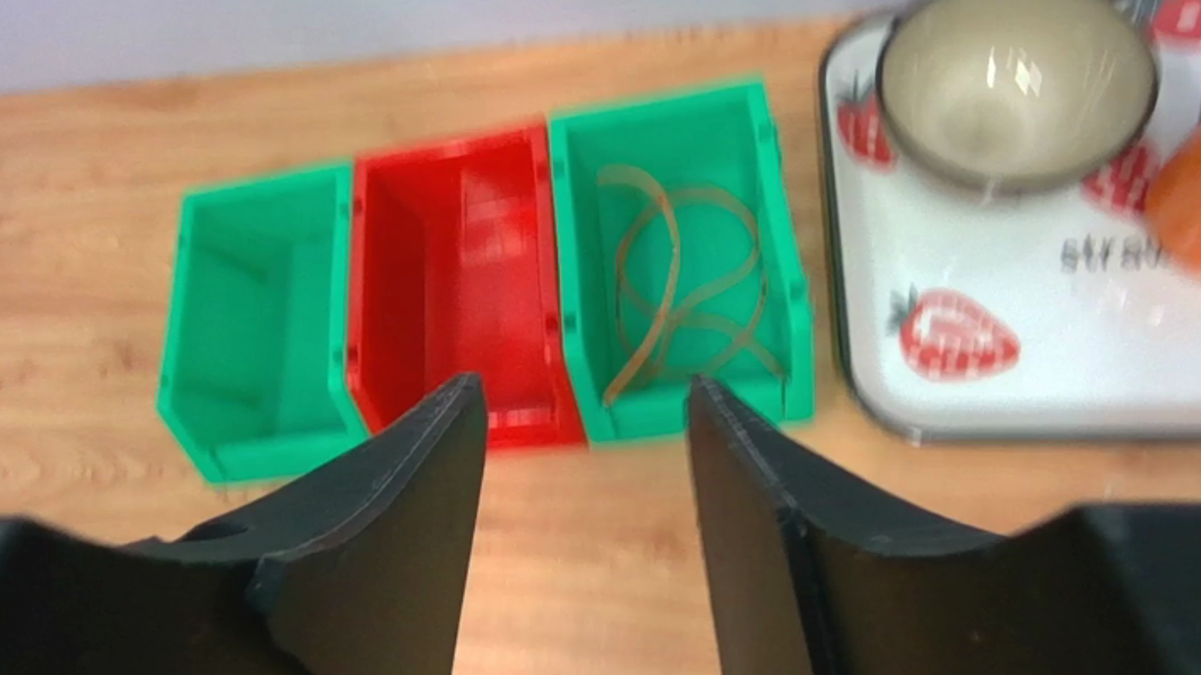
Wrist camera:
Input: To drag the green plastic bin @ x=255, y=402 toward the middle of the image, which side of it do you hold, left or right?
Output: Right
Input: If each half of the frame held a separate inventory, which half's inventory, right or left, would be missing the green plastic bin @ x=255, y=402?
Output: Right
